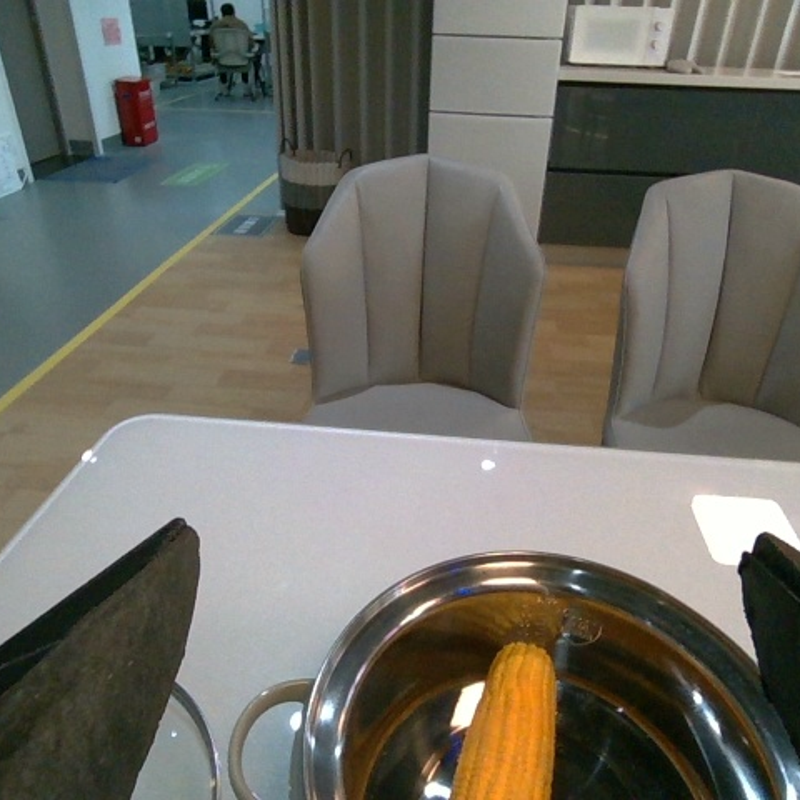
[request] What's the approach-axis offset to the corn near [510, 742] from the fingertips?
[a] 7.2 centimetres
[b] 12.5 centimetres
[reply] b
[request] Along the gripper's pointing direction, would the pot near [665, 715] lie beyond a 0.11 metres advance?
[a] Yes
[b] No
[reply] a
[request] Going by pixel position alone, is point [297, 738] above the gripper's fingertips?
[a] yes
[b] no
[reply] b
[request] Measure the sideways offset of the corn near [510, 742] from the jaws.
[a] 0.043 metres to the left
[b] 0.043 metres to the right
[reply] b
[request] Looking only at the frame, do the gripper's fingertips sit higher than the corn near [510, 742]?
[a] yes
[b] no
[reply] a
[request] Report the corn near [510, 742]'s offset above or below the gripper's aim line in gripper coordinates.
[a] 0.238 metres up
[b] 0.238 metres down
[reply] b
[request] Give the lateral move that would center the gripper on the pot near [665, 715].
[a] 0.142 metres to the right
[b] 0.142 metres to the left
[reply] a
